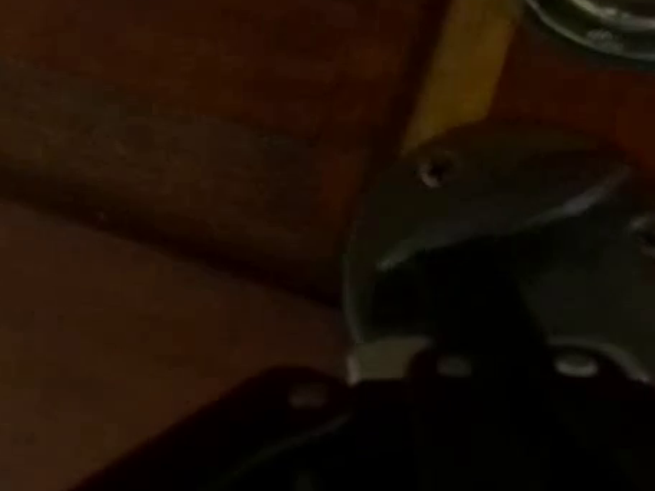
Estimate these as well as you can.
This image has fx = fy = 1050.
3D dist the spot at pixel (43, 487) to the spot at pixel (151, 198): 7 cm
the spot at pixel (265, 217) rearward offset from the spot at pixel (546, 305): 4 cm
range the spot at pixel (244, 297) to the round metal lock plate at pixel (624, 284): 7 cm
